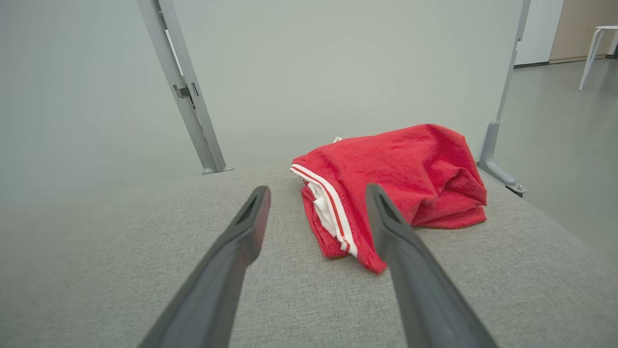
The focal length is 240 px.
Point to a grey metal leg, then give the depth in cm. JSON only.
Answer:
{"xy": [490, 142], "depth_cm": 84.1}

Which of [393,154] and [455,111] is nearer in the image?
[393,154]

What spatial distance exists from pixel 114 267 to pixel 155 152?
1.854ft

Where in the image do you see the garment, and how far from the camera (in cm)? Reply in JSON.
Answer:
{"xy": [401, 174], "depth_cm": 25.7}

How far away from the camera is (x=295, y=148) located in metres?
0.770

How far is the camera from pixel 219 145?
2.434ft

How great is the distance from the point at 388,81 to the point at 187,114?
23.61 inches

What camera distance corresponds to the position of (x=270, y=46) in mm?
620

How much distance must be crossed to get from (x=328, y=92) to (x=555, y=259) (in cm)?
60.3

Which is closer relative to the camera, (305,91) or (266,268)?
(266,268)

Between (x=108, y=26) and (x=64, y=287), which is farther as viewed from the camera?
(x=108, y=26)

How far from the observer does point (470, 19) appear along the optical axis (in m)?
0.647

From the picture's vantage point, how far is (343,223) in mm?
247

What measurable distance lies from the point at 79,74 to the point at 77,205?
42.8 cm

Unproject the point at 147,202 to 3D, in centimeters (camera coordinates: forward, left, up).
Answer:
(38.4, 26.3, -4.6)

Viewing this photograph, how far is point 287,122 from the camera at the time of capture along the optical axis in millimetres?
726

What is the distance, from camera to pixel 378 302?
0.202 m

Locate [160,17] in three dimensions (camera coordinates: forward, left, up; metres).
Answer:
(0.575, 0.369, 0.389)

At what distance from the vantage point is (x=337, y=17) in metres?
0.606
